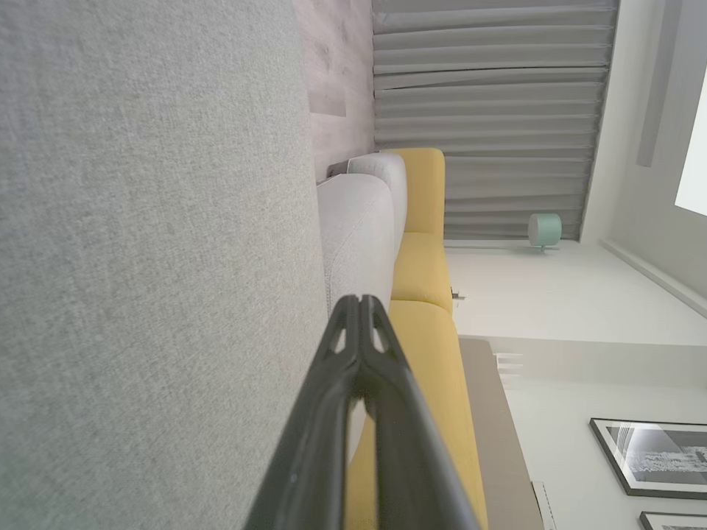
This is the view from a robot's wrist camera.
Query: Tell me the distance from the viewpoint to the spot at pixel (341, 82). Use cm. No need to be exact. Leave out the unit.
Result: 210
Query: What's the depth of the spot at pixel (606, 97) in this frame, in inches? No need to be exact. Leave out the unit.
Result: 120
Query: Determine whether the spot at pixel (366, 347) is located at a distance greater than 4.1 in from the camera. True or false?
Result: False
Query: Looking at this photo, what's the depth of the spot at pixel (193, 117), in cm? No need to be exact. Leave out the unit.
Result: 18
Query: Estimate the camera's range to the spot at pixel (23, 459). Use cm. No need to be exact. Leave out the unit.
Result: 11
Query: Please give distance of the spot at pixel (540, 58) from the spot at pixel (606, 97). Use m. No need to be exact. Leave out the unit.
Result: 0.66
